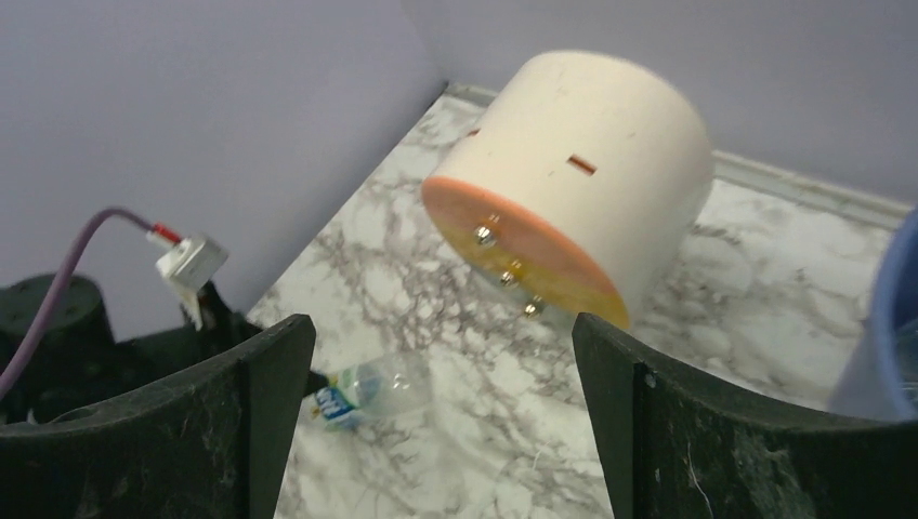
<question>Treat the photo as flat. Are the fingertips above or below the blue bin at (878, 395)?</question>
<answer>above</answer>
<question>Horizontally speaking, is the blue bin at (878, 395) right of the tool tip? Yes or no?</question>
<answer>yes</answer>
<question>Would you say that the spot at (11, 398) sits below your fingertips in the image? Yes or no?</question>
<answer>yes</answer>
